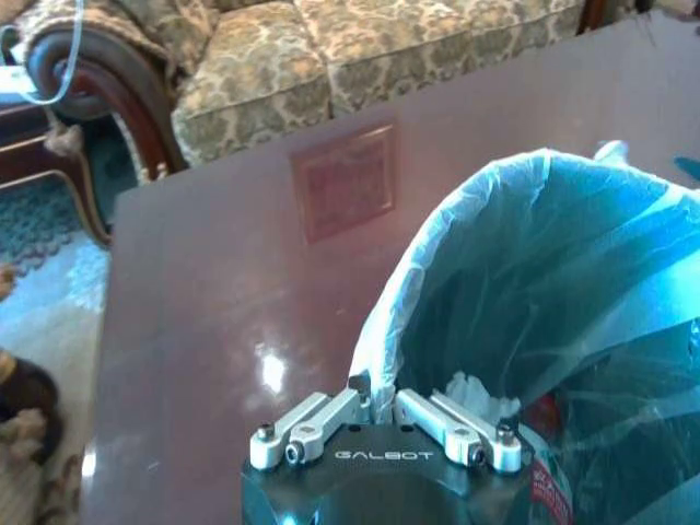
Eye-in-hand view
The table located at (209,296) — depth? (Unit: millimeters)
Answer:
617 mm.
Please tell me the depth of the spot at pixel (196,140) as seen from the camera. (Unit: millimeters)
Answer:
1159 mm.
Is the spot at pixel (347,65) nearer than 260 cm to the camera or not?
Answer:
Yes.
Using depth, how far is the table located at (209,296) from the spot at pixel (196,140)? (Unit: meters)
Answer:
0.695 m.
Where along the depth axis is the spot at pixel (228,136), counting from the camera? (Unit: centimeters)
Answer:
117.7 cm.
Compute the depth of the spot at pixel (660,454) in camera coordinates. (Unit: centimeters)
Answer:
24.7 cm.
